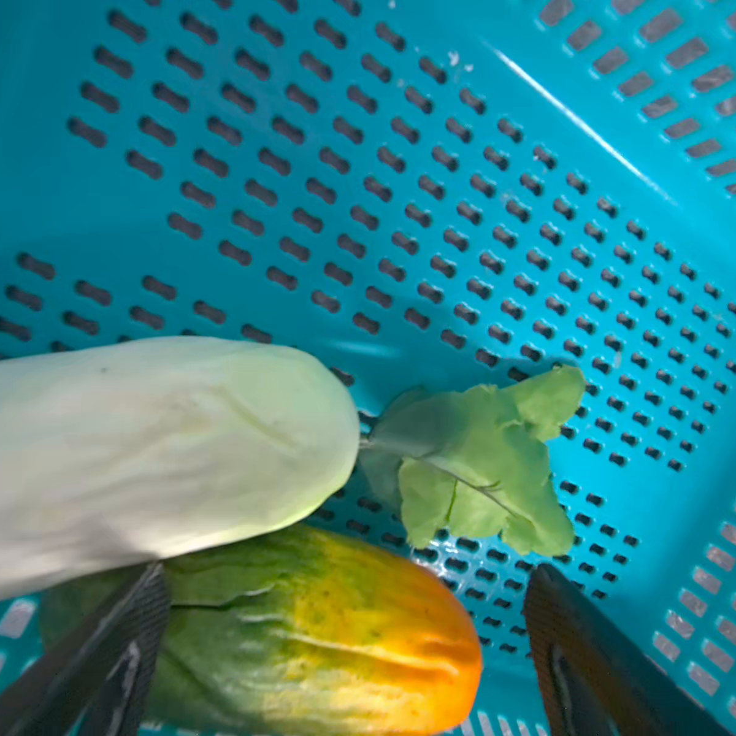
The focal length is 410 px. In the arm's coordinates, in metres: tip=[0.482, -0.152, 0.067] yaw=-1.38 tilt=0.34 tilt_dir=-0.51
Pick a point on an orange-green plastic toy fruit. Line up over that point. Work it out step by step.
Orange-green plastic toy fruit: at (321, 636)
Where the gripper would land: (324, 540)
Error right in the picture: about -0.003 m
Error up in the picture: about -0.016 m
Picture right, in the arm's axes = (cos(yaw), sin(yaw)) = (cos(-1.38), sin(-1.38)) = (0.190, -0.982)
Picture up, in the arm's axes = (-sin(yaw), cos(yaw)) = (0.982, 0.190)
Move = error right * picture right + error up * picture up = -0.003 * (0.190, -0.982) + (-0.016) * (0.982, 0.190) = (-0.016, 0.000) m
Target = tip + move = (0.482, -0.152) + (-0.016, 0.000) = (0.466, -0.152) m
Distance to move = sqrt((-0.016)^2 + 0.000^2) = 0.016 m
Lined up before the move (within 0.02 m)? 0.016 < 0.02, so yes
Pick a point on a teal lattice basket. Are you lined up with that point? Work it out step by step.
Teal lattice basket: at (576, 127)
Where the gripper would land: (324, 540)
Error right in the picture: about 0.096 m
Error up in the picture: about 0.113 m
Picture right, in the arm's axes = (cos(yaw), sin(yaw)) = (cos(-1.38), sin(-1.38)) = (0.190, -0.982)
Picture up, in the arm's axes = (-sin(yaw), cos(yaw)) = (0.982, 0.190)
Move = error right * picture right + error up * picture up = 0.096 * (0.190, -0.982) + 0.113 * (0.982, 0.190) = (0.129, -0.073) m
Target = tip + move = (0.482, -0.152) + (0.129, -0.073) = (0.611, -0.225) m
Distance to move = sqrt(0.129^2 + (-0.073)^2) = 0.148 m
Lined up (within 0.02 m)? 0.148 >= 0.02, so no
